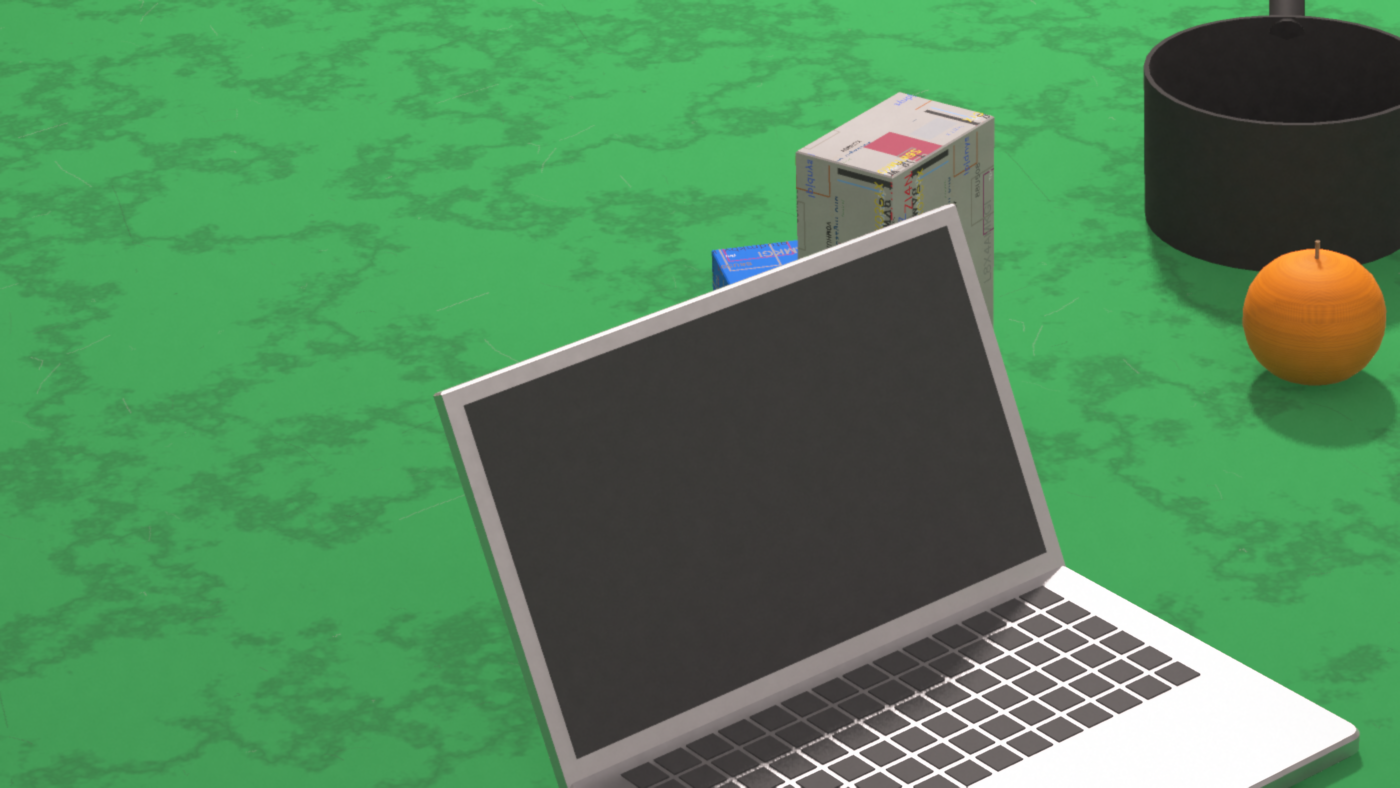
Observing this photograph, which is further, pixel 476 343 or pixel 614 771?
pixel 476 343

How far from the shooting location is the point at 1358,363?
211.0cm

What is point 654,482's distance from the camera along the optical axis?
5.961ft

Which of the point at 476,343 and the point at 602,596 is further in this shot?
the point at 476,343

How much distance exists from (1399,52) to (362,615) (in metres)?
0.772

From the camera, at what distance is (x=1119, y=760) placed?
70.20 inches

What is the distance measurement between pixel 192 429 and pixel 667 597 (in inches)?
16.47

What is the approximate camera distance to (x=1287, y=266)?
2.112 meters

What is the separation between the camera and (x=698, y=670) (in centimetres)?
182.2

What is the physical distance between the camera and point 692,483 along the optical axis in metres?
1.828

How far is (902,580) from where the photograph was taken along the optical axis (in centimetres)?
189.0

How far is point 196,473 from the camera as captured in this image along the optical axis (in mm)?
2085

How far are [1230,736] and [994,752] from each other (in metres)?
0.111

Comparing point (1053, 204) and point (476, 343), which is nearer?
point (476, 343)

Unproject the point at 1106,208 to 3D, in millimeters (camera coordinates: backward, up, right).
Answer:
(-2353, 113, 247)

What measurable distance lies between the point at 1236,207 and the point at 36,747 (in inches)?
31.44

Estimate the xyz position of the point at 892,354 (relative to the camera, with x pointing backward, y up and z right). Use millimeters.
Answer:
(-1897, 19, 94)

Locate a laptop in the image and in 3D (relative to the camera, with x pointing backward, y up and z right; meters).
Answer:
[829, 556], at (-1.867, -0.078, 0.062)
